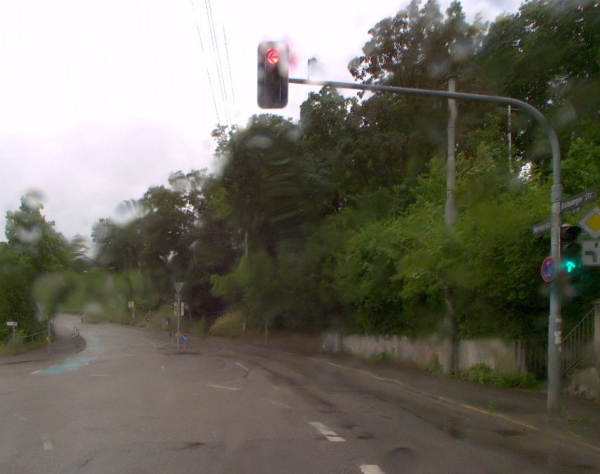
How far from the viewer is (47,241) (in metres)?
35.7

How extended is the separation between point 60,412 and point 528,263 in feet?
35.6

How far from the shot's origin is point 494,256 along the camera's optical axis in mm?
12795

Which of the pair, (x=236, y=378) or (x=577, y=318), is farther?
(x=236, y=378)

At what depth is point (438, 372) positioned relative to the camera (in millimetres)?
15661

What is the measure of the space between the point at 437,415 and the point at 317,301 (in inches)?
685

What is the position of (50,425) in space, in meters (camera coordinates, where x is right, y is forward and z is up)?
(-4.40, 7.49, -3.20)

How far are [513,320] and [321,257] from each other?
528 inches

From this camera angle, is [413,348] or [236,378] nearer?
[236,378]

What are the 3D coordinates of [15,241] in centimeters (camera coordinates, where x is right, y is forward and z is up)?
(-2242, 3578, -23)

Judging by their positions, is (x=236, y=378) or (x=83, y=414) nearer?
(x=83, y=414)

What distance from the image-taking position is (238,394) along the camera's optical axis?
11220 mm

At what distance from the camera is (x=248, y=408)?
911cm

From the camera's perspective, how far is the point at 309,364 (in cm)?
2011

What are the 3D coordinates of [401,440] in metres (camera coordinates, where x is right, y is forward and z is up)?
(1.49, 6.90, -2.98)

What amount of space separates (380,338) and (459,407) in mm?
12325

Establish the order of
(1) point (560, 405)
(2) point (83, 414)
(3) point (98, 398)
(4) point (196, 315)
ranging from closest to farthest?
(2) point (83, 414)
(1) point (560, 405)
(3) point (98, 398)
(4) point (196, 315)

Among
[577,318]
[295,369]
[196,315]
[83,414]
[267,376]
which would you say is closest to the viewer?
[83,414]

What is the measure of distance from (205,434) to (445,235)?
9.76 meters

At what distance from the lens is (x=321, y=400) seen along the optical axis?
10.7m

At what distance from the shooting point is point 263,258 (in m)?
36.0

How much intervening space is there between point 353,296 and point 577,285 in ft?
31.2

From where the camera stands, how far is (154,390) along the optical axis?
40.6 feet
